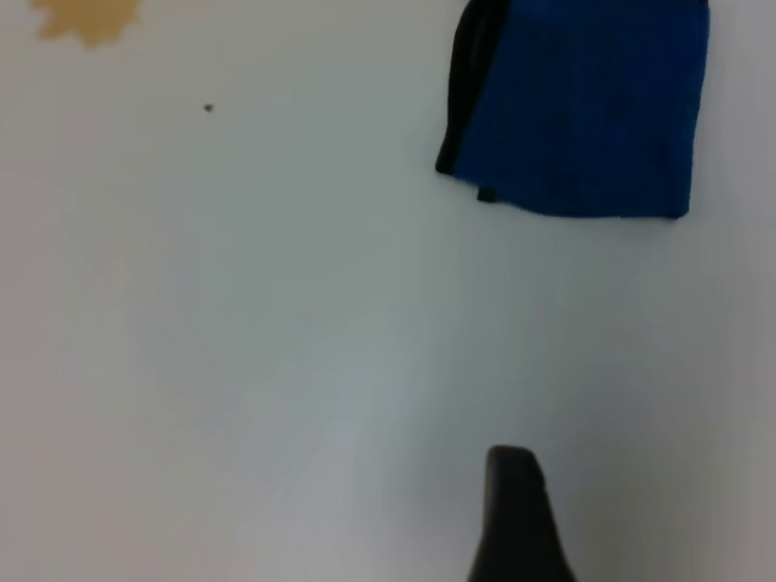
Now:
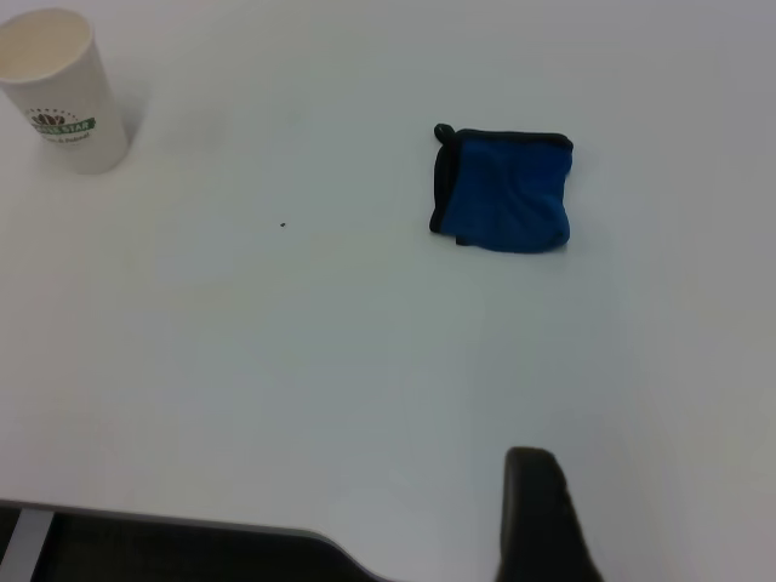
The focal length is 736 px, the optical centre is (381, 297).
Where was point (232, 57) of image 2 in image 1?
out of view
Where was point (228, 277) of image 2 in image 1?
[95, 198]
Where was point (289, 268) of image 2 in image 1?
[196, 198]
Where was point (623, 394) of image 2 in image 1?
[688, 505]
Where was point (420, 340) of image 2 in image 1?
[392, 362]
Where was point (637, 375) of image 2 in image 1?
[716, 476]
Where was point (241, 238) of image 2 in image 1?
[122, 126]
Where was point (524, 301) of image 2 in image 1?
[568, 320]
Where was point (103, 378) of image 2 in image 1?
out of view
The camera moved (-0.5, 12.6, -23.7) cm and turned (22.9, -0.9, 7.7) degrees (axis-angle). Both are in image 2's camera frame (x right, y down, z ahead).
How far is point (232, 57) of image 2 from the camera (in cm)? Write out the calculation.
Same point in image 1: out of view, so can't triangulate
Depth by eye ~ 69.5 cm
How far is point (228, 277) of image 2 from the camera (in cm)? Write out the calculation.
Same point in image 1: (95, 198)
Lens distortion: small
Without the rotation = (95, 198) rotated by (-22.9, 0.9, -7.7) degrees = (107, 537)
Shift in y = 537 - 277 = 260 px
Pixels from centre = 537 - 297 = 240 px
Depth = (focal length * move down - pixels from centre * move ahead) / shift = (736 * 12.6 - 240 * (-23.7)) / 260 = (9273.6 - (-5688)) / 260 = 14961.6 / 260 = 57.5 cm
